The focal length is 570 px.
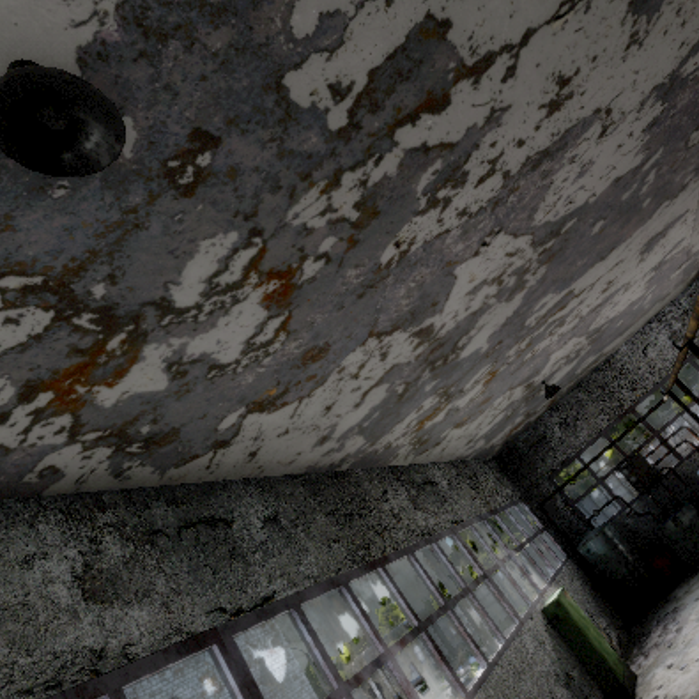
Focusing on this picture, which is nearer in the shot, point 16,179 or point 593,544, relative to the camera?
point 16,179

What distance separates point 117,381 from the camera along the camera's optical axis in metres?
5.20

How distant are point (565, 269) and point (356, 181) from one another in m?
6.38

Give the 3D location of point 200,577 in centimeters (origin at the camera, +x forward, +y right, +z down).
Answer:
(657, -162, 253)

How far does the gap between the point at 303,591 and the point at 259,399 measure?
2.76 meters

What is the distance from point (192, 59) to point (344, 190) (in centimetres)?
185

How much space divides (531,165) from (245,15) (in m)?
4.22

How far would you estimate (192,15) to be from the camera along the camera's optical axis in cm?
314

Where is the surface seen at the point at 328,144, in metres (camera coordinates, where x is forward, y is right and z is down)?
(4.43, -0.15, -1.62)

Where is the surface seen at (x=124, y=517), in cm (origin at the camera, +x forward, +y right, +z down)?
(643, -239, 180)

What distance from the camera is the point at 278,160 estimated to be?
4.27 meters

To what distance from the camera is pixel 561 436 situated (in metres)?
20.7

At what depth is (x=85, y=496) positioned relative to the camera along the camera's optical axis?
626 centimetres

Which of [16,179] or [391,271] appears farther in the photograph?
[391,271]

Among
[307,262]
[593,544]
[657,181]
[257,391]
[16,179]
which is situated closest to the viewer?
[16,179]

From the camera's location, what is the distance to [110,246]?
4043 millimetres

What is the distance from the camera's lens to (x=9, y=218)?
349 cm

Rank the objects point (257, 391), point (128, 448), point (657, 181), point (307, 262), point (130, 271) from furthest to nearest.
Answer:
point (657, 181) → point (257, 391) → point (128, 448) → point (307, 262) → point (130, 271)

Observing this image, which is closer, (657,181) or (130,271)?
(130,271)

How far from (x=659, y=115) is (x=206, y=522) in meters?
8.13

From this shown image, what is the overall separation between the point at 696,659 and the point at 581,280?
8.32m

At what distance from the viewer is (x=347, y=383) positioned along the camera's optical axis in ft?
26.7

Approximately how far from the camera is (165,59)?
325 centimetres
